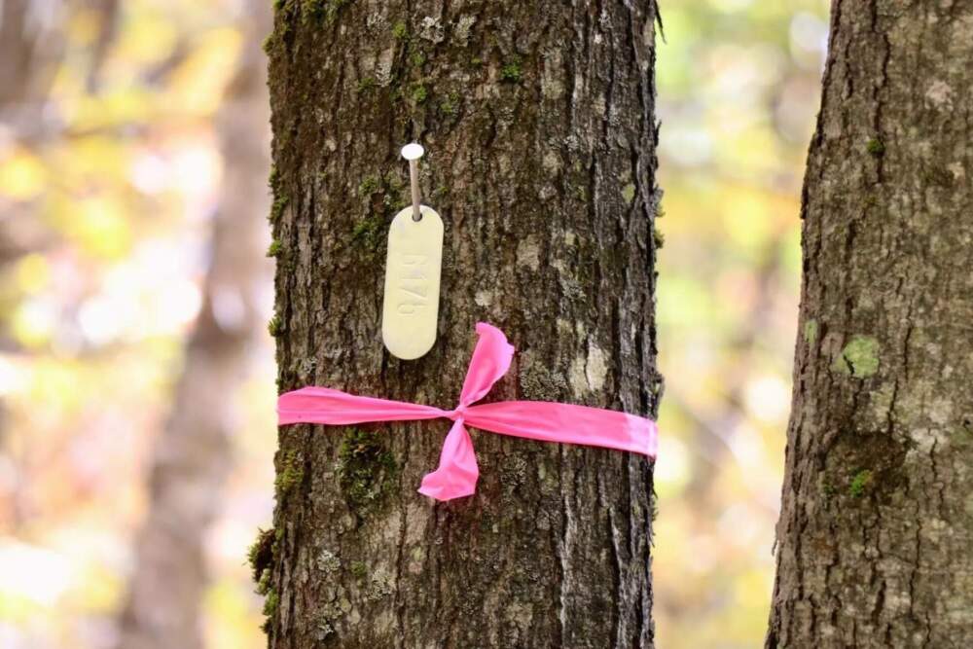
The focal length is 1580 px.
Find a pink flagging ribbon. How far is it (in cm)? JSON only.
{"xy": [476, 415], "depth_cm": 87.2}
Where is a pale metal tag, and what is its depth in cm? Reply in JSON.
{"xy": [413, 283], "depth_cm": 87.8}
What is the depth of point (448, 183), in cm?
89.0
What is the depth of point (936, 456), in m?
0.84
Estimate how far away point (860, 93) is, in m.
0.88
